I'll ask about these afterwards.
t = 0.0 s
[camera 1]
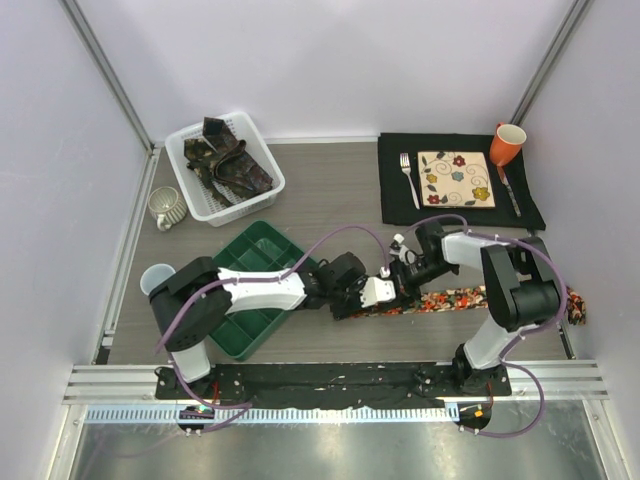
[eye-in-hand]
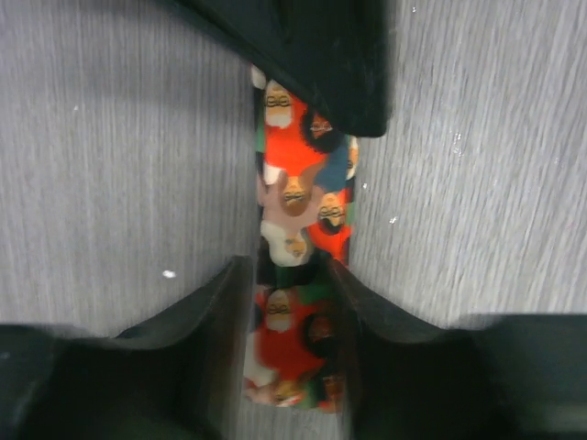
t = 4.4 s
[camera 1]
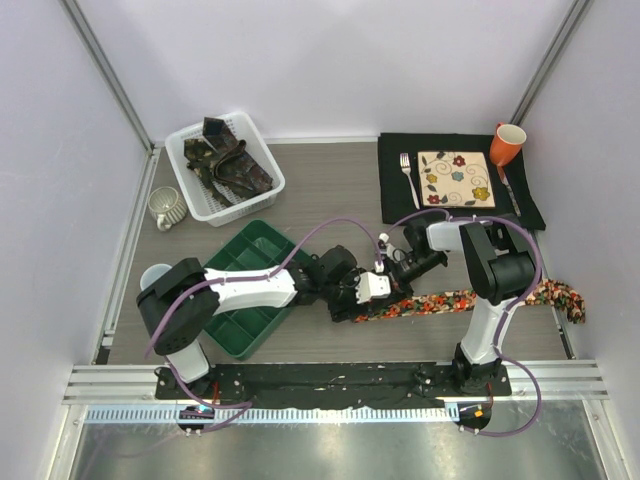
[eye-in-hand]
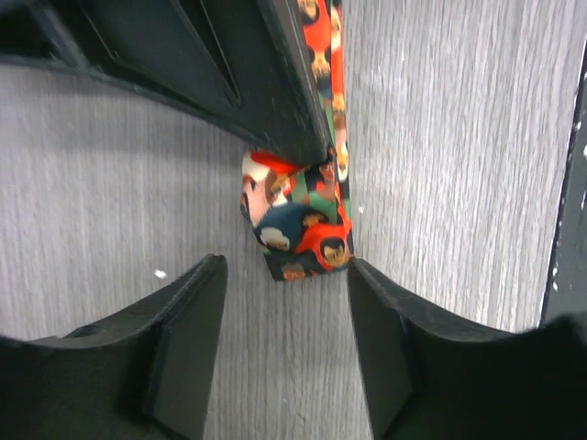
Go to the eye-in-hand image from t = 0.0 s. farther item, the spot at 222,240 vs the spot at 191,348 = spot at 222,240
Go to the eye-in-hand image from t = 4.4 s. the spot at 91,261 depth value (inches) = 7.0
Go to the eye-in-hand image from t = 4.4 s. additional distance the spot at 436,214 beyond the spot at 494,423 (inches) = 4.8
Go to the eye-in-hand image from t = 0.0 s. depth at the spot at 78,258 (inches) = 6.7
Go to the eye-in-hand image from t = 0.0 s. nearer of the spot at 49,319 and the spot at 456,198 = spot at 456,198
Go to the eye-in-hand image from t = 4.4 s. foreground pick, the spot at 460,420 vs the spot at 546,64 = spot at 460,420
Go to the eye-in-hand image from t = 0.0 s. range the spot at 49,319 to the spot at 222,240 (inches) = 4.0
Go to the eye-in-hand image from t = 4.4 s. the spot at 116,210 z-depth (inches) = 6.9
